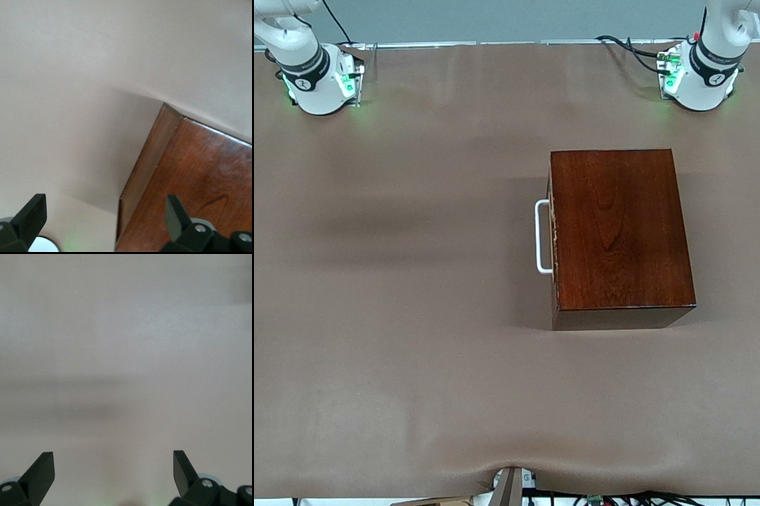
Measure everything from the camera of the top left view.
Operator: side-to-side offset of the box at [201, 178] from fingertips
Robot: Right: 17.6 cm
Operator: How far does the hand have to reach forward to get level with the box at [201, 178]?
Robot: 24.0 cm
